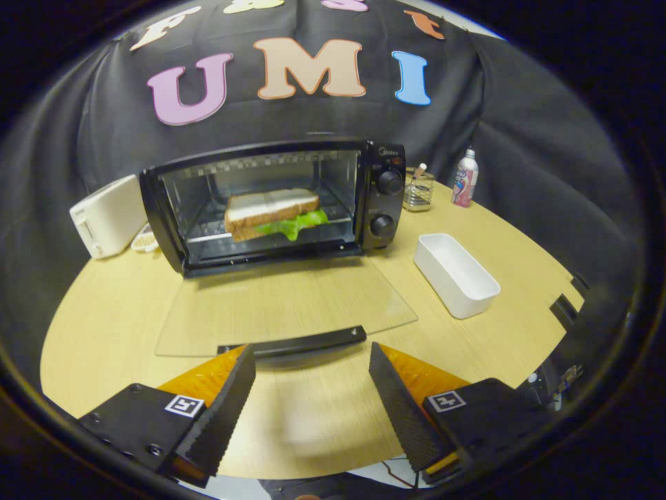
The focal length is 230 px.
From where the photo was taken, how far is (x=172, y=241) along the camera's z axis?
248 millimetres

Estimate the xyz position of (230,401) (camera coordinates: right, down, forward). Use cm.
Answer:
(-4.6, 8.0, 7.4)

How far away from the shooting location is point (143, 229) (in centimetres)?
38.4

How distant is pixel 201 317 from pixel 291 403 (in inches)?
6.41

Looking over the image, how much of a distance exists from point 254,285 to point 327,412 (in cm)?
20.7

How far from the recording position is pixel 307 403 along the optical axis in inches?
6.75

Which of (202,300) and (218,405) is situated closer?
(218,405)

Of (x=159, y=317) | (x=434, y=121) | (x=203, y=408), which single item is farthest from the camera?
(x=434, y=121)

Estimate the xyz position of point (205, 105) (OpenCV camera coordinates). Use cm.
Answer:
(-37.0, -51.5, 47.3)

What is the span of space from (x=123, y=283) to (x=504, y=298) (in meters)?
0.66

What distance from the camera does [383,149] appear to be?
0.841ft

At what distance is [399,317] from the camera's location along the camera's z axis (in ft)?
0.89

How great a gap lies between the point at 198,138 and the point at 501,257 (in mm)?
905

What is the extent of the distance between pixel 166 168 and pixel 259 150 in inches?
4.39

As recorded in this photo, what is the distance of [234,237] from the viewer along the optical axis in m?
0.25

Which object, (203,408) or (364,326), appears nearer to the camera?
(203,408)

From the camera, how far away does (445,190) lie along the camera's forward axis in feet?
2.30

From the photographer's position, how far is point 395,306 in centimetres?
28.6

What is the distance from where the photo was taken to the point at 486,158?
840 mm

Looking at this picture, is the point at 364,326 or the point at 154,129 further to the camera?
the point at 154,129

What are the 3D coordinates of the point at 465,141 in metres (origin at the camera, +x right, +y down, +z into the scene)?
(0.599, -0.553, 0.768)

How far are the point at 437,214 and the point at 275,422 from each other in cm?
57.2

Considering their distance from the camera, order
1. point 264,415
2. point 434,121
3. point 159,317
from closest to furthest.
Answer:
point 264,415 < point 159,317 < point 434,121
